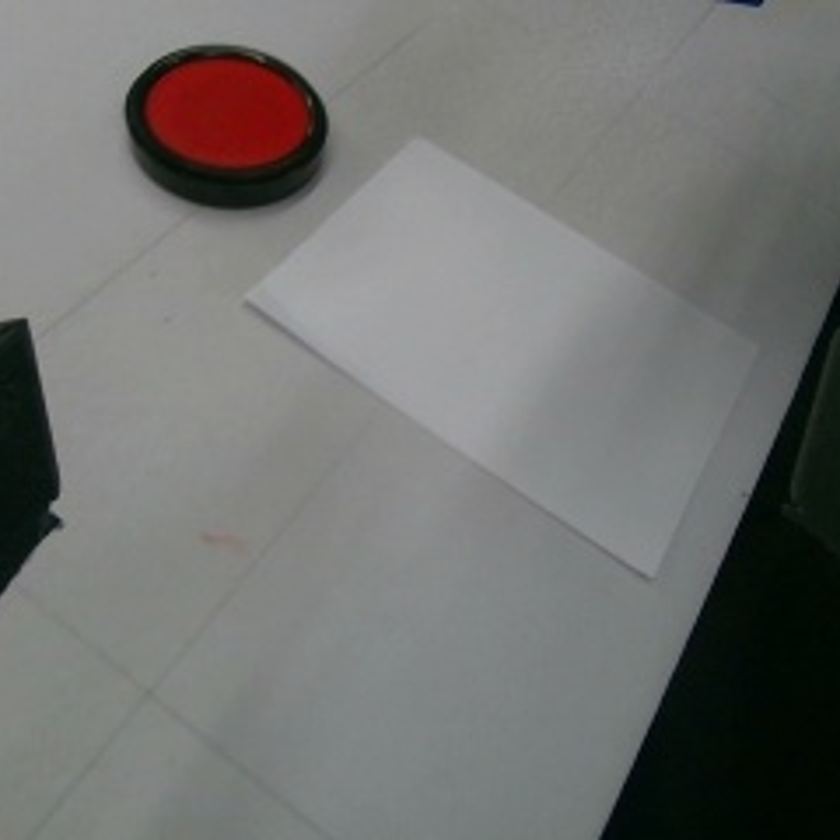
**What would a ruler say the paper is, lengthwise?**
14.9 centimeters

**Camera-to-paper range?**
25.0 centimeters

